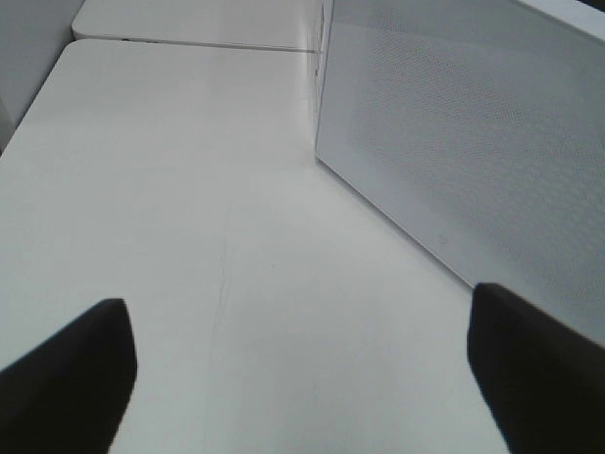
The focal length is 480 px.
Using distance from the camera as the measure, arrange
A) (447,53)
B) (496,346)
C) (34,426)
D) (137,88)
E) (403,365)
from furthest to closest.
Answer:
(137,88)
(403,365)
(447,53)
(496,346)
(34,426)

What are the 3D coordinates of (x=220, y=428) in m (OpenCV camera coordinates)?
(-0.058, 0.142, 0.350)

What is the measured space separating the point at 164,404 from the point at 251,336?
0.080 meters

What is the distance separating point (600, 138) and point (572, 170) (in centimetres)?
2.9

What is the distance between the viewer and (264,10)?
750mm

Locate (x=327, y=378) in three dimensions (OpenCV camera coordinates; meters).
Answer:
(0.019, 0.116, 0.378)

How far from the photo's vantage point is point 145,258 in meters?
0.440

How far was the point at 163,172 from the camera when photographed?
51.3cm

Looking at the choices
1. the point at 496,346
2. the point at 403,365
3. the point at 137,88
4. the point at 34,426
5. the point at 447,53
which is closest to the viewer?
the point at 34,426

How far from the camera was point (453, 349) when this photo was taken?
0.399 meters

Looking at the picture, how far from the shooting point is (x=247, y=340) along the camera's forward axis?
394 mm

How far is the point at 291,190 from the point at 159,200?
0.134 m

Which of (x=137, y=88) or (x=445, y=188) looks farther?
(x=137, y=88)

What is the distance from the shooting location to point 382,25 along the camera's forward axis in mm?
371

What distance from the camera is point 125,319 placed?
0.119 m

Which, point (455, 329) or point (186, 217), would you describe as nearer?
point (455, 329)

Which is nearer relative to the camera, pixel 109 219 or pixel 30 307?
pixel 30 307

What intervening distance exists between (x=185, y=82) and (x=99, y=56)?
0.436 feet

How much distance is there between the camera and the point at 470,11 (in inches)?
12.07

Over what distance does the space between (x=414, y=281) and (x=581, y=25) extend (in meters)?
0.246

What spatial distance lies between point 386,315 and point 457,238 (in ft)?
0.294

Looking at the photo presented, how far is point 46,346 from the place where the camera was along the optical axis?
0.095 metres

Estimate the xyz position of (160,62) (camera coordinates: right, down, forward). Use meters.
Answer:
(-0.191, -0.221, 0.646)
